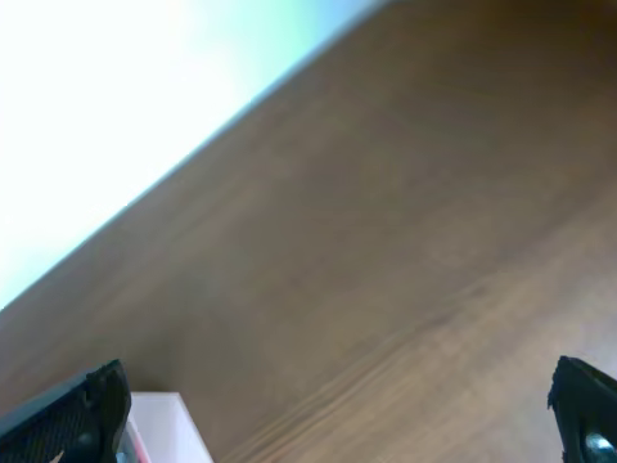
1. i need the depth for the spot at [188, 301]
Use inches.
21.8 in
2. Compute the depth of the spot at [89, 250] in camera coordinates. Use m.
0.642 m
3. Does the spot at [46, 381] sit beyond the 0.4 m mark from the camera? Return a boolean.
True
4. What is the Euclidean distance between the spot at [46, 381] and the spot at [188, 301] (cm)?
23.4 cm
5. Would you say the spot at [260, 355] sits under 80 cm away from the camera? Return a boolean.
True
